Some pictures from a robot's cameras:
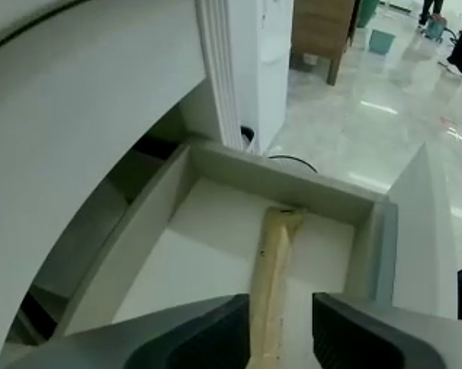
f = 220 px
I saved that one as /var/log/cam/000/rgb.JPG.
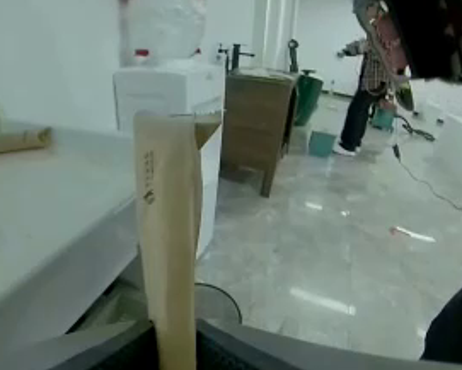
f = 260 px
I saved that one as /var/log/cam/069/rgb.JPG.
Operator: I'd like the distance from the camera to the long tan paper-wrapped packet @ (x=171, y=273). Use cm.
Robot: Roughly 9.0 cm.
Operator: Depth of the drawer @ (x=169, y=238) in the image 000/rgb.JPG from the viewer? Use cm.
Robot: 25.3 cm.
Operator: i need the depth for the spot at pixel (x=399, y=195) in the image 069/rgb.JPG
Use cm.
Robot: I'd say 210.1 cm.
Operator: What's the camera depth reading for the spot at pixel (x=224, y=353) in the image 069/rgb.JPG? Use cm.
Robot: Depth: 7.7 cm.
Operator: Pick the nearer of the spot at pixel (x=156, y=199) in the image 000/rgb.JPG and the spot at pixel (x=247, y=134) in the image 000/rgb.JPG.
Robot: The spot at pixel (x=156, y=199) in the image 000/rgb.JPG is the nearer one.
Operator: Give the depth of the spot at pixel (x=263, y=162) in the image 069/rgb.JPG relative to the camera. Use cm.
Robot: Somewhere near 166.0 cm.
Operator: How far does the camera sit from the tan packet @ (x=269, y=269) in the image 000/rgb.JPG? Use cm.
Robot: Somewhere near 20.6 cm.
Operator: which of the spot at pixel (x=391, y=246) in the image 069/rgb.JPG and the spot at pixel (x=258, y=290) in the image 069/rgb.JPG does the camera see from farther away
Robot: The spot at pixel (x=391, y=246) in the image 069/rgb.JPG is the more distant one.
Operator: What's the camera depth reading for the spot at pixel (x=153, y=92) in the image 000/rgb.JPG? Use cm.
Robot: 15.5 cm.
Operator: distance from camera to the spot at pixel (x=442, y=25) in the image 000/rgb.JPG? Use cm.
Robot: 199.0 cm, roughly.
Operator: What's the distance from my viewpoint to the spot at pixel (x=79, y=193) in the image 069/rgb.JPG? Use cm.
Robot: 24.8 cm, roughly.
